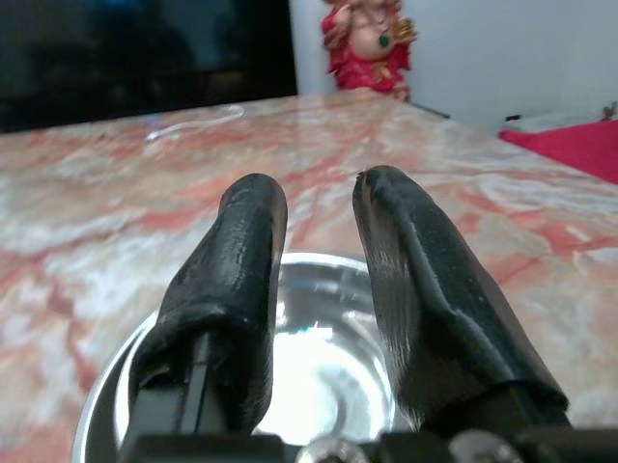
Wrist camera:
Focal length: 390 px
> What depth does the camera see the surface at column 370, row 145 at, in meters? Format: JSON
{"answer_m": 0.568}
> Is the surface at column 260, row 397 nearer to the camera than the surface at column 476, row 173, or the other way round? Format: JSON
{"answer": "surface at column 260, row 397"}
> Which one is less deep in the scene, the surface at column 16, row 366 or the surface at column 508, row 437? Format: JSON
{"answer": "surface at column 508, row 437"}
> Let me know the depth of the surface at column 86, row 172. Use meters. Format: JSON
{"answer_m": 0.560}
> Tell me the distance from the viewpoint to the surface at column 244, row 140. Use meters. Format: JSON
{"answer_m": 0.638}
> Length of the straight line joining the surface at column 16, row 366 and the surface at column 244, row 140, in meters? Format: JSON
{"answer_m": 0.460}
